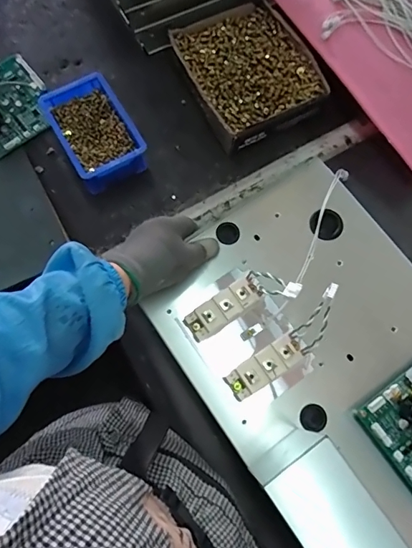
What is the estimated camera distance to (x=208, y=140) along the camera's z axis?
63.1 cm

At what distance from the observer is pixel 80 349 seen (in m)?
0.413

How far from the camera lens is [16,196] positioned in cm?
58.7

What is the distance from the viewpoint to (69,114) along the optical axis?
597 mm

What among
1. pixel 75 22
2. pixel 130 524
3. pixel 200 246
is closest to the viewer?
pixel 130 524

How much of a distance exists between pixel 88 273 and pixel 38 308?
54mm

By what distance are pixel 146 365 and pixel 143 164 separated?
286mm

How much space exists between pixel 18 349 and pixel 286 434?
291mm

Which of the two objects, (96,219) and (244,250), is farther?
(96,219)

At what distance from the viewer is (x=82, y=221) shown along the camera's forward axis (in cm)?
58.4

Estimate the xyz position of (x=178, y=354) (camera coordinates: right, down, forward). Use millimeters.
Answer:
(-32, 94, 490)

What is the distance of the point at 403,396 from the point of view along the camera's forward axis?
453mm

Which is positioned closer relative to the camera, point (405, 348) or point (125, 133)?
point (405, 348)

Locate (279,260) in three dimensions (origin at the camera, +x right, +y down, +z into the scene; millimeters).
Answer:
(91, -17, 519)

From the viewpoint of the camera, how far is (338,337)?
19.53 inches

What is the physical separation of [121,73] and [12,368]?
518 mm

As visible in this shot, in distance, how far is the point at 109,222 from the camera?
58.9 cm

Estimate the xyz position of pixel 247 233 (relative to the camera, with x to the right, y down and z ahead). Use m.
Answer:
(0.052, -0.051, 0.526)

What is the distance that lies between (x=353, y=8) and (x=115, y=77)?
1.265 feet

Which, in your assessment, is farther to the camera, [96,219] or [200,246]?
[96,219]

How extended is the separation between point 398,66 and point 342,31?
10.2cm

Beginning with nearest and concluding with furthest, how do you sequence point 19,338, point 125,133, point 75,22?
point 19,338 < point 125,133 < point 75,22

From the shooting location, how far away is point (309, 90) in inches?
24.25
